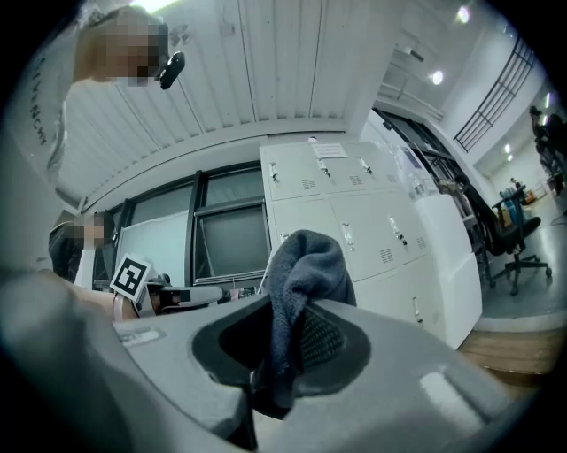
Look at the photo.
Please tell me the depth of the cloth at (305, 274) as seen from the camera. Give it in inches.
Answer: About 3.5 in.
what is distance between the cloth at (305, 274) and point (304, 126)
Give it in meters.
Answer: Roughly 2.024 m.
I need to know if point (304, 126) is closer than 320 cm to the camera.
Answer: Yes.
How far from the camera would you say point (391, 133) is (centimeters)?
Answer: The depth is 175.5 cm.
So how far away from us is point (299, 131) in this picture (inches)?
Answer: Roughly 61.6 in from the viewpoint.
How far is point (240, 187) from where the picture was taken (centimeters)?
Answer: Roughly 178.5 cm from the viewpoint.
